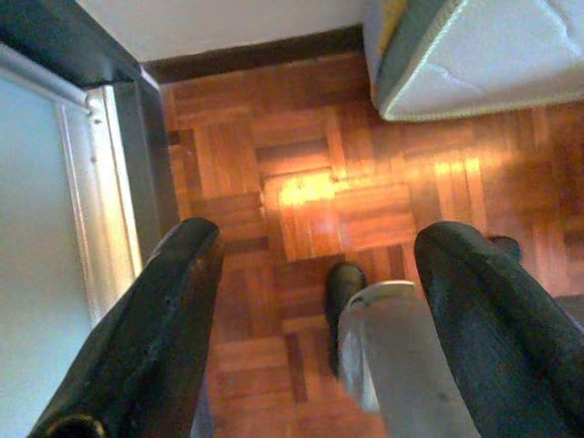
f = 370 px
Pick the nearer of the reddish wooden parquet floor at (310, 192) and the pale metal track at (90, 210). -> pale metal track
What's the camera depth reading for point (141, 15)? Answer in millimeters. -> 437
Who's farther from the camera here, point (529, 352) or point (368, 192)? -> point (368, 192)
Is point (147, 31) in front of point (281, 285), as seen from the camera? Reply YES or NO. -> YES
